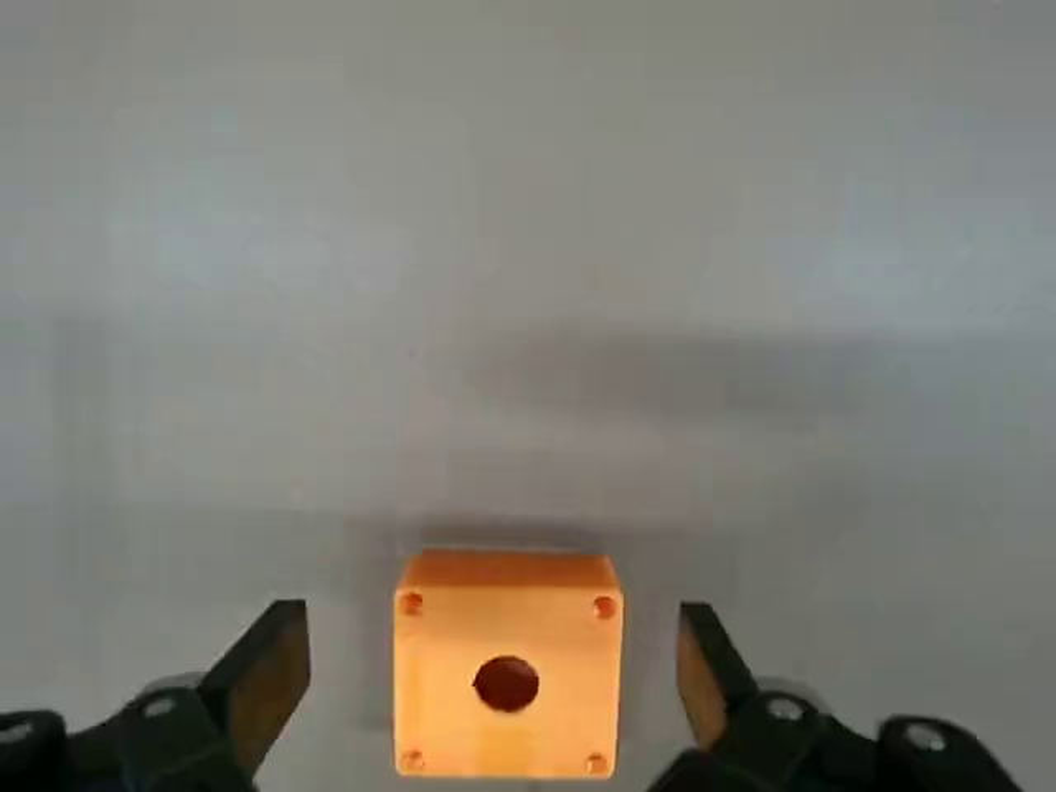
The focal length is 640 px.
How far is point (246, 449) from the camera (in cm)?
23.2
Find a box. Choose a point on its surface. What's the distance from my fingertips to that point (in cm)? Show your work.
Where the fingertips would meet: at (497, 612), depth ≈ 15.6 cm
Box: at (505, 687), depth ≈ 22.0 cm
Ahead = object depth − fingertip depth = 22.0 − 15.6 = 6.4 cm
Right of the fingertips ≈ 0.0 cm
Down from the fingertips ≈ 4.7 cm
Distance = √(ahead² + right² + down²) = √(6.4² + 0.0² + 4.7²) = 7.9 cm
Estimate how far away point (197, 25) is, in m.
0.21
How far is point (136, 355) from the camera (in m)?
0.23
